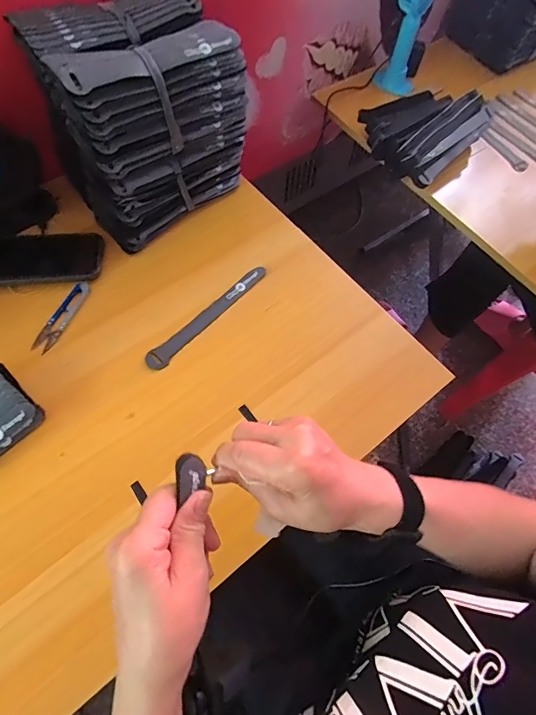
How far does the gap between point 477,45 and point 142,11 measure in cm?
74.5

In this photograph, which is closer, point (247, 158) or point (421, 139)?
point (421, 139)

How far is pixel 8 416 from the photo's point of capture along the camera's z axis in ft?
1.34

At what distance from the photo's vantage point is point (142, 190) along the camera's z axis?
0.50 m

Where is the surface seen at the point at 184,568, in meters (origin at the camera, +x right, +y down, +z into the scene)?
(-0.053, 0.133, 0.251)

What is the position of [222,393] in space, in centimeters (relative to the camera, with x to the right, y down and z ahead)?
(-5.6, 4.5, 49.1)

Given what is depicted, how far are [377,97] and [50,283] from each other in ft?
2.25

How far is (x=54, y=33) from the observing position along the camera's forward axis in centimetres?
43.0

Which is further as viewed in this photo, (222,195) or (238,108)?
(222,195)

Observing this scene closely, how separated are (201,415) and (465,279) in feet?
2.46

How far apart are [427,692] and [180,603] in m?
0.16

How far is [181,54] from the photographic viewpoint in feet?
1.41

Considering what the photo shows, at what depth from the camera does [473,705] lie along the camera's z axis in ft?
0.71

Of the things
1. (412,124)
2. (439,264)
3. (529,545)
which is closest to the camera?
(529,545)

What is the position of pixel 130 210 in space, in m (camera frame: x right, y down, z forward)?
(-0.173, -0.185, 0.500)

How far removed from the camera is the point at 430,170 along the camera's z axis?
64.2 centimetres

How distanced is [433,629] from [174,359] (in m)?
0.36

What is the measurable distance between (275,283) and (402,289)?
2.622 ft

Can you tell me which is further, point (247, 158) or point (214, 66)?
point (247, 158)

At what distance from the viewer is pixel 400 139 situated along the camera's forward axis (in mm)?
649

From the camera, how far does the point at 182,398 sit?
0.48m

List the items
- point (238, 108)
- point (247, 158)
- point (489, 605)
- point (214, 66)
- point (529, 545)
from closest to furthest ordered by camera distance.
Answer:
point (489, 605), point (529, 545), point (214, 66), point (238, 108), point (247, 158)

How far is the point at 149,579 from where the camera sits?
0.24m
